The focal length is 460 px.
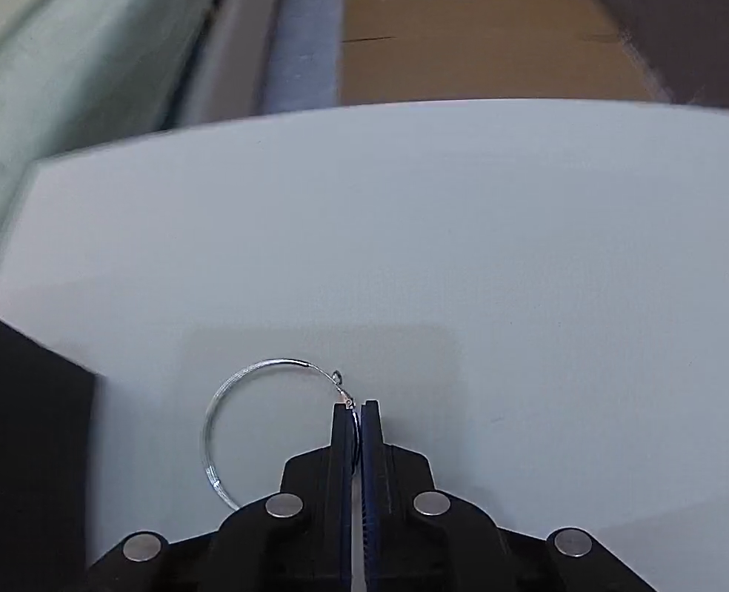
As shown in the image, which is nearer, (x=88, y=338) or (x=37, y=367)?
(x=37, y=367)

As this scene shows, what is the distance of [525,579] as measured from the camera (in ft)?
0.209

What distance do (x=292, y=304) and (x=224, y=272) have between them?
0.030m

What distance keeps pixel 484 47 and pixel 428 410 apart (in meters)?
0.973

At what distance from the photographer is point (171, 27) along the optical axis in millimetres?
406

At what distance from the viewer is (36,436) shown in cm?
10.8

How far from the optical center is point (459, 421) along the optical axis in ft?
0.426

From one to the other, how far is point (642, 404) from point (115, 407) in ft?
0.589

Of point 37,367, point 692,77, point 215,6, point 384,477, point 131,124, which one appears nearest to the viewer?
point 384,477

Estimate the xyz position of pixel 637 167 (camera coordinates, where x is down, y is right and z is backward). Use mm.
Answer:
(-53, 114, -160)

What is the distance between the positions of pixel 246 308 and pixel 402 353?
0.183 ft

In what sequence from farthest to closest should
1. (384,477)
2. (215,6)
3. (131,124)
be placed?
1. (215,6)
2. (131,124)
3. (384,477)

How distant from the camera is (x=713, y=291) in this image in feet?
0.438

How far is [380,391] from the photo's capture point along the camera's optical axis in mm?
136

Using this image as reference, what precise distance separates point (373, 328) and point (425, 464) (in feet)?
0.190

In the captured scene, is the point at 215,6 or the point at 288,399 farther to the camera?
the point at 215,6

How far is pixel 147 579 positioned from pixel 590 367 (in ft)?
0.432

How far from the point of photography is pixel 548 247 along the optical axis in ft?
0.493

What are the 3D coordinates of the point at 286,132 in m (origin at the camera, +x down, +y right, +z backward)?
(-0.071, -0.034, -0.188)

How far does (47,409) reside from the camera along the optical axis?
0.115m

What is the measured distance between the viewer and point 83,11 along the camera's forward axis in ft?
1.075

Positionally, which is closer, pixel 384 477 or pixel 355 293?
pixel 384 477

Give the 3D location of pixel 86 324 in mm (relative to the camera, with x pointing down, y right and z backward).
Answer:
(11, -112, -159)
